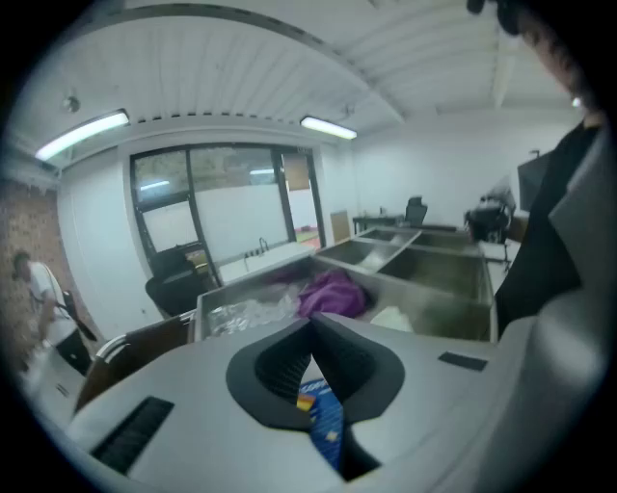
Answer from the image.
**From this vantage point, how far off is point x=281, y=272 in meters?**
0.41

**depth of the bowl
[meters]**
Not found

**Find a purple cloth. Give the pixel, then the depth in meters.**
x=333, y=292, 0.29 m

**please estimate depth for point x=336, y=201
[meters]**
3.09

